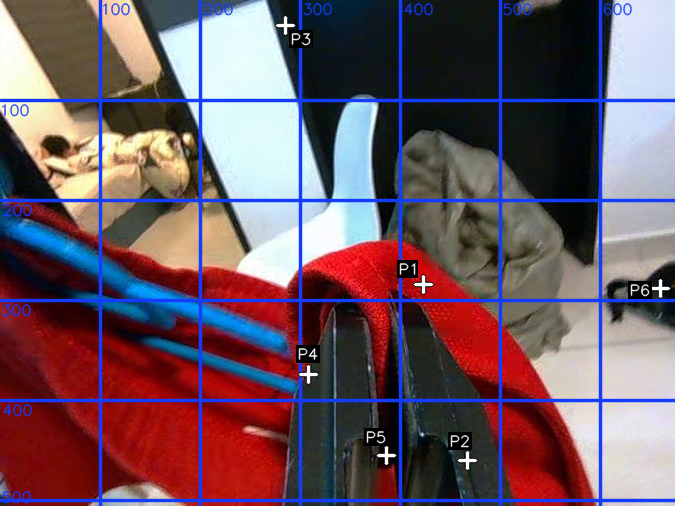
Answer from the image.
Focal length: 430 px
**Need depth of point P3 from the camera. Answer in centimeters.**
Close to 109.0 cm.

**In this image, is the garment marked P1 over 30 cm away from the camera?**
nope

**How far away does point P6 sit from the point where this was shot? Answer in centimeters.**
108.5 cm from the camera.

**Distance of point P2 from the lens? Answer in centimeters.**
The camera is 6.3 cm from point P2.

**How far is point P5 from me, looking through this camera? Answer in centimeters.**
Maybe 7.7 cm.

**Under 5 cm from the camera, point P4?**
nope

